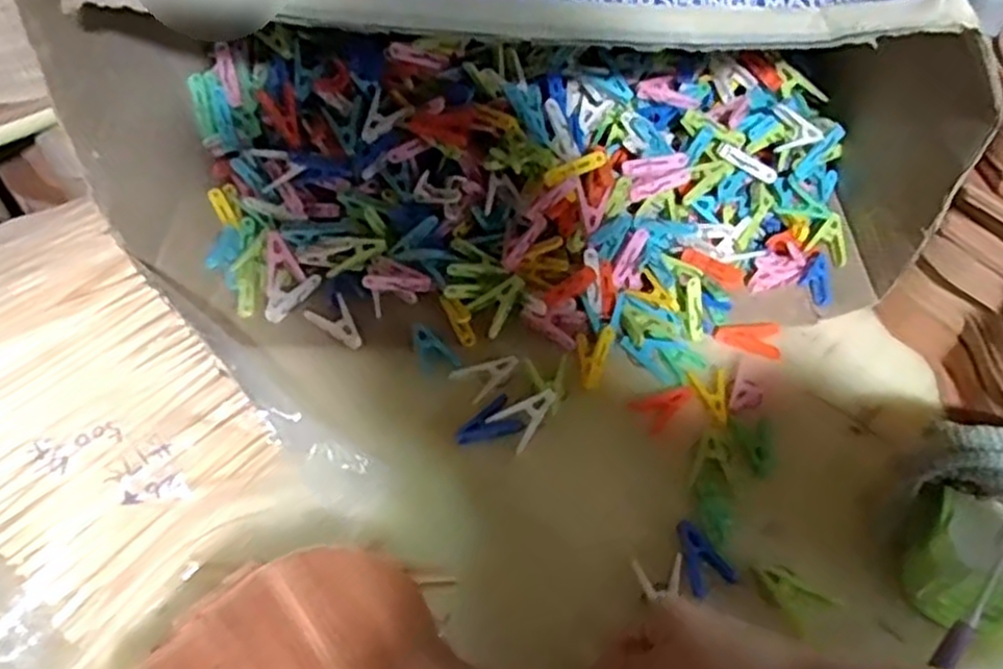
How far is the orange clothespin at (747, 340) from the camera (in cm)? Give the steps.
Edges: (713, 332), (779, 332)
Real span ≈ 5.6 cm
Span in the image = 779 - 713 = 66 px
Focal length ≈ 800 px
Distance from the camera = focal length × real span / span in the image = 800 × 5.6 / 66 = 67.9 cm
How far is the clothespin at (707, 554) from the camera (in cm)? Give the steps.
Edges: (676, 526), (707, 592)
Real span ≈ 5.1 cm
Span in the image = √((707 - 676)² + (592 - 526)²) = 73 px
Distance from the camera = focal length × real span / span in the image = 800 × 5.1 / 73 = 55.9 cm
